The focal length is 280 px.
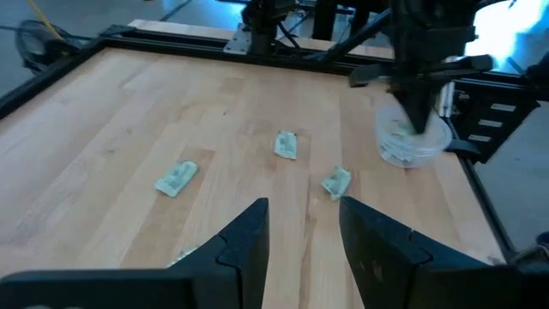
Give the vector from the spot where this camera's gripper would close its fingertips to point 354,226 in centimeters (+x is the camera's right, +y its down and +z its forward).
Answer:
(1.5, 0.3, -2.1)

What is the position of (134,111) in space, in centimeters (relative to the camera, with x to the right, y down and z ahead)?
(-24.4, -7.9, 47.2)

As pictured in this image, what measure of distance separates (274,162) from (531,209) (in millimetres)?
1641

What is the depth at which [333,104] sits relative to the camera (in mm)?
526

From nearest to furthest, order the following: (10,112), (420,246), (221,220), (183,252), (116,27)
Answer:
(420,246) → (183,252) → (221,220) → (10,112) → (116,27)

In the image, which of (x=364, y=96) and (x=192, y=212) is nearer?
(x=192, y=212)

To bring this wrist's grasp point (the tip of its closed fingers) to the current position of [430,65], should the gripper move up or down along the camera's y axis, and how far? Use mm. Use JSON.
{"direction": "up", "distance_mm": 134}

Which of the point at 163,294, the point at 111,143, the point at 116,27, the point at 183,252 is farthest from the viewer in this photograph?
the point at 116,27

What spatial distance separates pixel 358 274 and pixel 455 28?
341mm

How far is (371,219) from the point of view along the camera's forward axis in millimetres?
83

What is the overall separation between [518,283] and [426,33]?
1.183ft

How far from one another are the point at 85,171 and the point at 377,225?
16.21 inches

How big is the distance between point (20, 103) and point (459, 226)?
2.281 ft

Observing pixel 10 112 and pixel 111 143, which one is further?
pixel 10 112

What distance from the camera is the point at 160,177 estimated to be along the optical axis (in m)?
0.374

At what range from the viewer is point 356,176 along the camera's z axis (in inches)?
15.65

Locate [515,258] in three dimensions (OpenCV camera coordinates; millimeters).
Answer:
(263, 111, 302)

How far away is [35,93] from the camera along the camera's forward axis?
0.487 metres

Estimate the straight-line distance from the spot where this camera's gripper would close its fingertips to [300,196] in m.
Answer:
0.259

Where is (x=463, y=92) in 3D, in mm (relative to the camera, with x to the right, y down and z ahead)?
(408, -142, 601)

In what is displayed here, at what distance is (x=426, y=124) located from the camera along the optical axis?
383 millimetres

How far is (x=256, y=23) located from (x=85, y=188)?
1.423 ft

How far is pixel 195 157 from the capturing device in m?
0.403

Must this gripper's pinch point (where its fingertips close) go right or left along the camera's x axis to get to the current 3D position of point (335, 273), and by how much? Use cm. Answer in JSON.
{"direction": "right", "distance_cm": 5.3}

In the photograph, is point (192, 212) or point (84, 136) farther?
point (84, 136)

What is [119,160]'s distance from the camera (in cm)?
39.0

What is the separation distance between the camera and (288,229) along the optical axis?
1.078 feet
